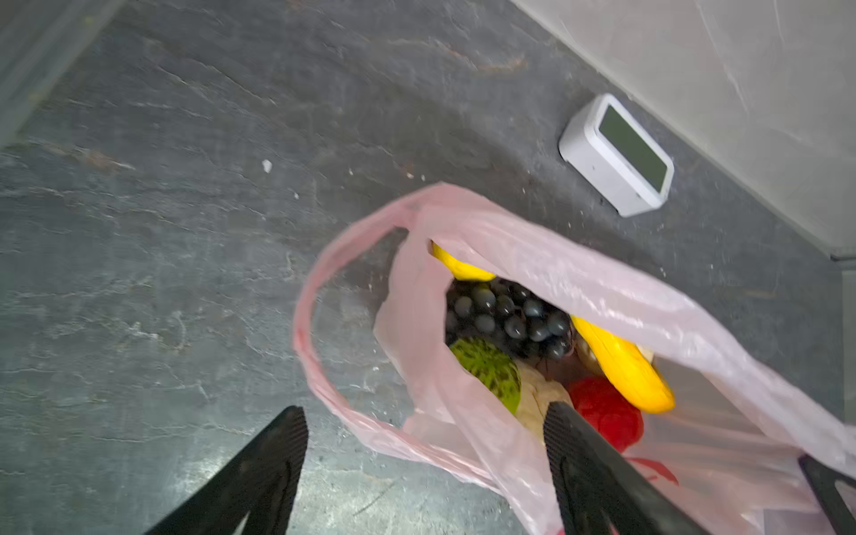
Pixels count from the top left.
<question>What's the fingertip-to-target distance if the target is the bag seen at <774, 424>?
A: 427 millimeters
B: 237 millimeters
C: 132 millimeters
D: 73 millimeters</question>
<answer>B</answer>
<question>From the jaws, how far left or right is the yellow banana seen at <631, 374>?
A: 160 millimeters to the left
B: 160 millimeters to the right</question>
<answer>B</answer>
<question>Current distance from fingertips to the green bumpy fruit seen at <491, 366>?
A: 106 millimeters
B: 71 millimeters
C: 159 millimeters</question>
<answer>C</answer>
